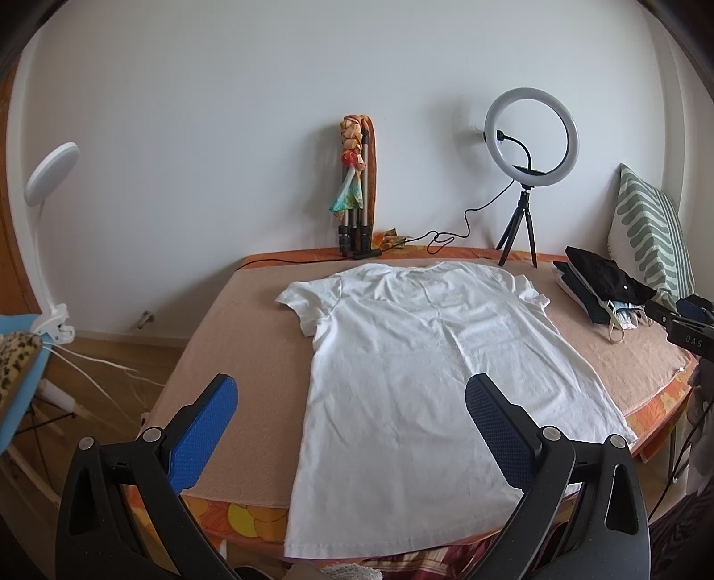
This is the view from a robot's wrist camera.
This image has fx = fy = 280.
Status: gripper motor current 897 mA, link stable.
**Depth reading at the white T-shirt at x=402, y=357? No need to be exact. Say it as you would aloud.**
three hundred thirty-eight millimetres

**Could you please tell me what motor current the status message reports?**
The status message reports a gripper motor current of 897 mA.

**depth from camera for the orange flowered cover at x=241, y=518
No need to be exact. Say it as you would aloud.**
one hundred sixty-eight millimetres

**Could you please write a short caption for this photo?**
A white T-shirt lies spread out on a covered table between two gripper jaws, with a ring light standing behind it.

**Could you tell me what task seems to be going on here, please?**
Folding laundry

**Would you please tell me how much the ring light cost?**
I'm sorry, but I can't tell the ring light's price from a photo.

